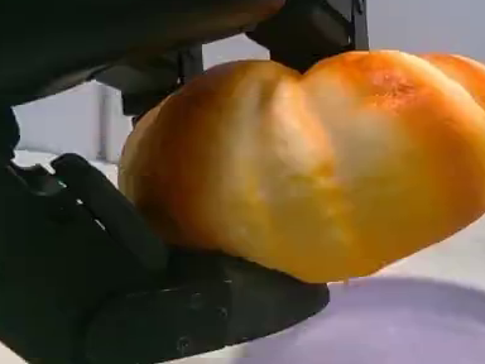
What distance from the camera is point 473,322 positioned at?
10.87 inches

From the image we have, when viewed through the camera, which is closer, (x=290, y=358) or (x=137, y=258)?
(x=137, y=258)

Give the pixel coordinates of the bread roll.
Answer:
(320, 163)

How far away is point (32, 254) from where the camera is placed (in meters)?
0.085

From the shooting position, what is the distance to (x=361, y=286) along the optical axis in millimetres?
290

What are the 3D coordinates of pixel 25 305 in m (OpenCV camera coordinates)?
(-0.035, 0.020, 0.087)

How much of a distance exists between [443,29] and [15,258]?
42.0 cm

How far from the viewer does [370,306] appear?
287 mm

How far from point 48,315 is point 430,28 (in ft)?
1.357

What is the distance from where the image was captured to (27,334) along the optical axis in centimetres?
8.9

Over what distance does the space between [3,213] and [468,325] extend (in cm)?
26.5

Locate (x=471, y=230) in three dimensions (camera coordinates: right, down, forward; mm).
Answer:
(201, 43, 424)

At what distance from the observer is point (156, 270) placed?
95 mm

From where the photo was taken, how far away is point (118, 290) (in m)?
0.092

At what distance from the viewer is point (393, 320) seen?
0.280 m

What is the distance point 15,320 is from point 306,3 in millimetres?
85
